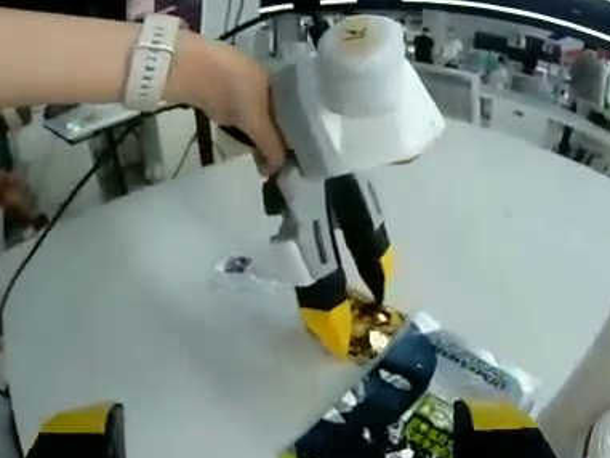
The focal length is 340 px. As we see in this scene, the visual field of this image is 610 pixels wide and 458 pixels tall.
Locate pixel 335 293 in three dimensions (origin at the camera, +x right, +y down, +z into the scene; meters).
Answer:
(0.019, 0.040, 0.205)

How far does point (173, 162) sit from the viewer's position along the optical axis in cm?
198.9

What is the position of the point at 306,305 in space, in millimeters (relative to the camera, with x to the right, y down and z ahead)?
(1, 46, 205)

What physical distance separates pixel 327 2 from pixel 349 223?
5162 millimetres

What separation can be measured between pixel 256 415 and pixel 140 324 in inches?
5.23

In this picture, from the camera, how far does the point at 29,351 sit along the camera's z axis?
214 mm

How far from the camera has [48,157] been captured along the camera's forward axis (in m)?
1.304

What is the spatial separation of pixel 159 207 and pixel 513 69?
4372mm

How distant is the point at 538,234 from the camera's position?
378mm

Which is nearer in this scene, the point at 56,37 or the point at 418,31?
the point at 56,37

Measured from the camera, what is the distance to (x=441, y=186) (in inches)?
19.54

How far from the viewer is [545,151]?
30.50 inches

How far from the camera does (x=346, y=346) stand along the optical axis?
8.58 inches

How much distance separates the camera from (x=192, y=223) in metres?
0.401

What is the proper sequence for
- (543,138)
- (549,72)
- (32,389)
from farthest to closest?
(549,72), (543,138), (32,389)

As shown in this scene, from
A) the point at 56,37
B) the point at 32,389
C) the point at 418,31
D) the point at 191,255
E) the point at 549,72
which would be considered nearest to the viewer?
the point at 56,37

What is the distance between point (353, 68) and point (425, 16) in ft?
16.482

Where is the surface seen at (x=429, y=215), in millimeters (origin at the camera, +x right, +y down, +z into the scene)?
(160, -19, 415)

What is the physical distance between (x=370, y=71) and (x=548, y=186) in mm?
600

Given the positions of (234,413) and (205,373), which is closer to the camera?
(234,413)

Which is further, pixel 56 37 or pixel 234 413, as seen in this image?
pixel 234 413

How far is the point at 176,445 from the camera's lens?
165 millimetres

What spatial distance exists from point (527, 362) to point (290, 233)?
21.1 cm
